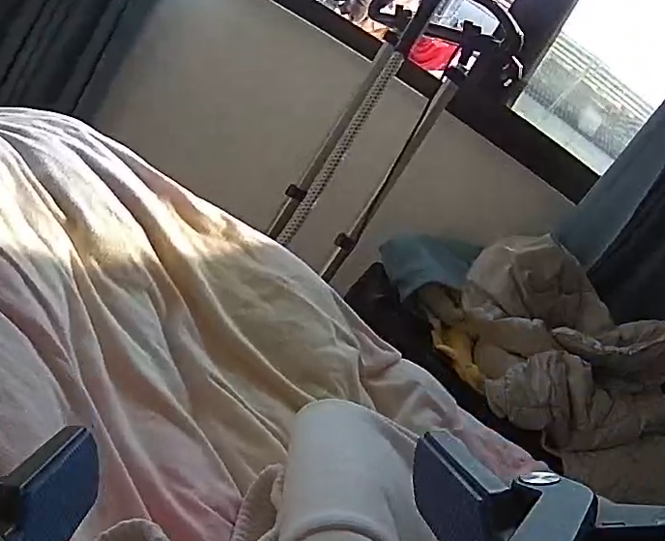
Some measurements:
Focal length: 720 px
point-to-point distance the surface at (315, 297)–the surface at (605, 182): 1.34m.
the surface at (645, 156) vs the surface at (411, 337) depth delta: 0.23m.
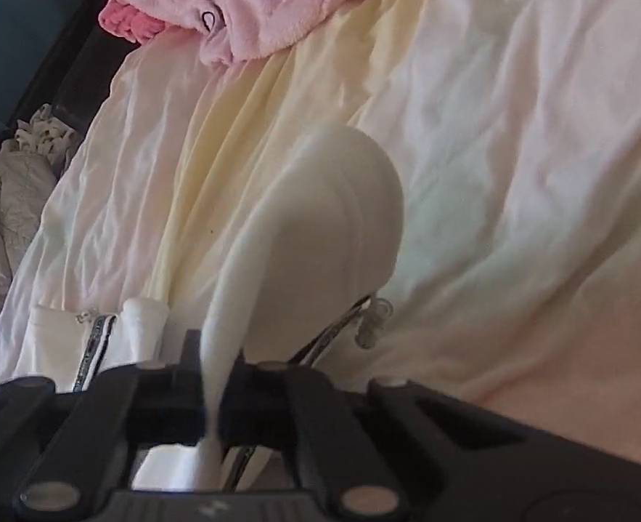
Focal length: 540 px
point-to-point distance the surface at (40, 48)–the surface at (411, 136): 1.70m.
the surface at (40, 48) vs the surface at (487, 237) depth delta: 1.30m.
